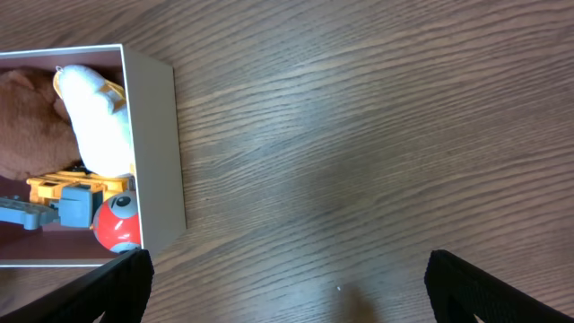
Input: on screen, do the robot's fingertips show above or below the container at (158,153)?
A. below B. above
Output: A. below
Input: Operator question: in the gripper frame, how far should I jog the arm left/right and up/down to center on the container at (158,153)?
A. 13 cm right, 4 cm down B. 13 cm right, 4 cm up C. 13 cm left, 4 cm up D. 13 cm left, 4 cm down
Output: D. 13 cm left, 4 cm down
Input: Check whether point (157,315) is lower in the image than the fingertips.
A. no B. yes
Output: B. yes
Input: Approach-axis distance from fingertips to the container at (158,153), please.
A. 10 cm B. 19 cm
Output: B. 19 cm
